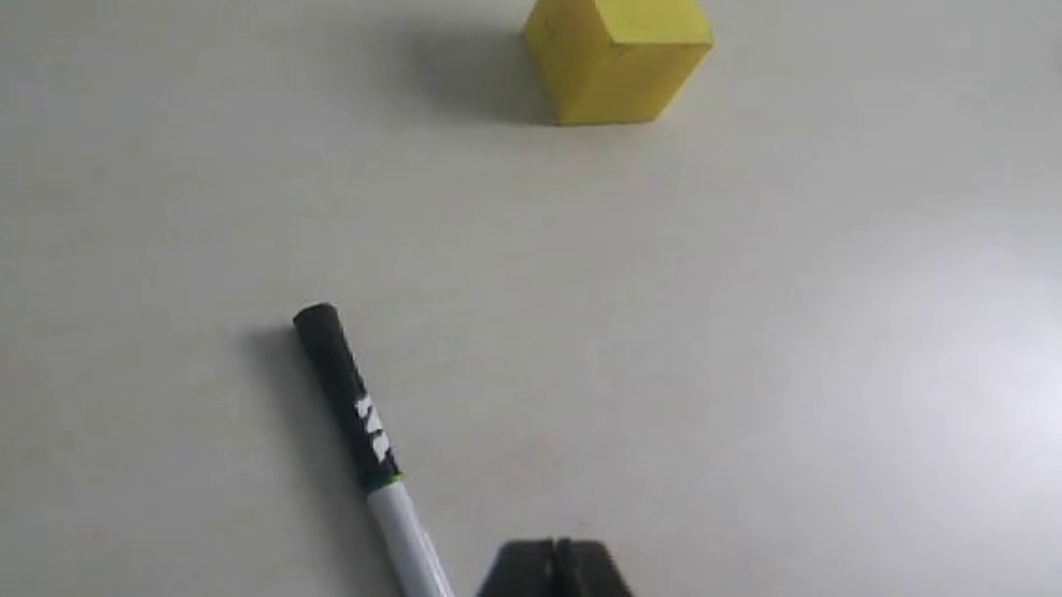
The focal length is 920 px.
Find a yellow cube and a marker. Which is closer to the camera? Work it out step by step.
Yellow cube: pixel (614, 40), depth ~ 41.5 cm
Marker: pixel (374, 476), depth ~ 33.4 cm
Depths: 33.4 < 41.5
Closer to the camera: marker
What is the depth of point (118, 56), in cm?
38.0
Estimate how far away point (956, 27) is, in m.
0.638
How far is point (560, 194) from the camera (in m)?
0.437
